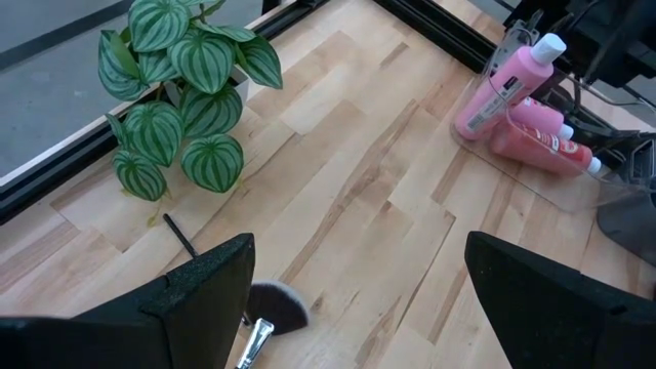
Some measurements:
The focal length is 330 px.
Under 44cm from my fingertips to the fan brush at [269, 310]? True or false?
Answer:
true
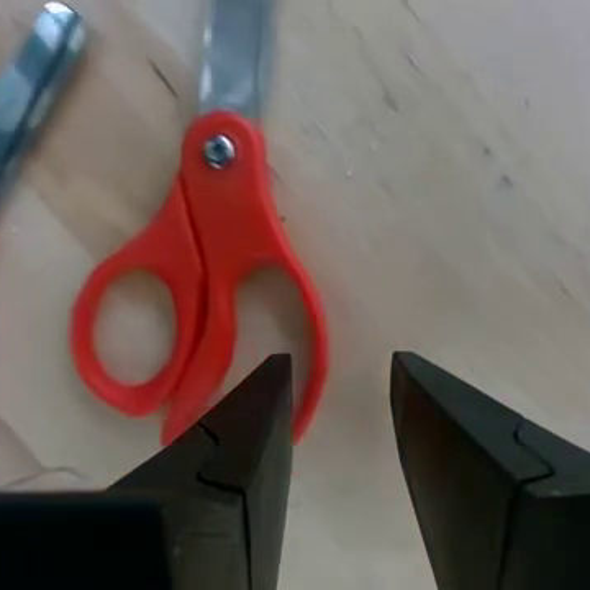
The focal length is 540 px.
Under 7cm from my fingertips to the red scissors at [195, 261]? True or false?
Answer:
true
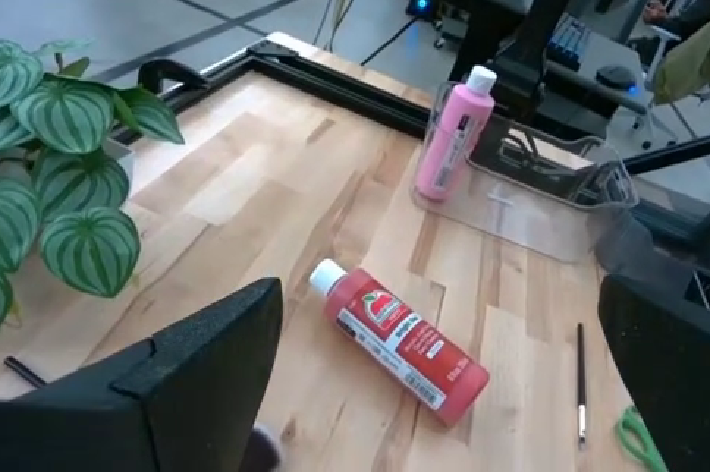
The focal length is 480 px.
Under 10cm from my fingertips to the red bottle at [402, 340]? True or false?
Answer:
false
